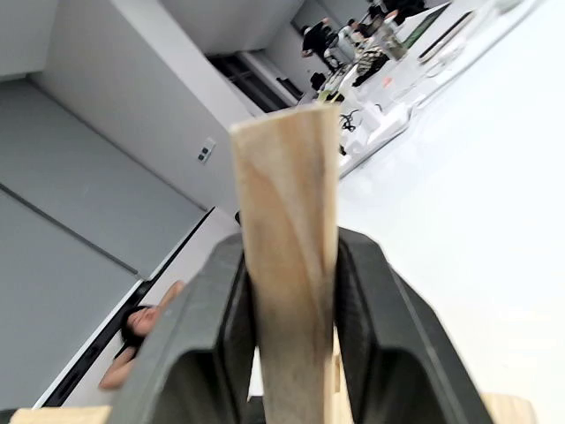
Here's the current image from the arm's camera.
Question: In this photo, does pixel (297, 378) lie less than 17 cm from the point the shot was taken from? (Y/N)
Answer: Y

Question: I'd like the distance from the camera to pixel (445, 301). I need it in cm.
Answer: 23.3 cm

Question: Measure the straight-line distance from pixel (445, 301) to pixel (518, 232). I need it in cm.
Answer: 8.1 cm

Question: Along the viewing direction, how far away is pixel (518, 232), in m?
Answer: 0.218 m

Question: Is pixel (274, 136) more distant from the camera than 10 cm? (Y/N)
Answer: N

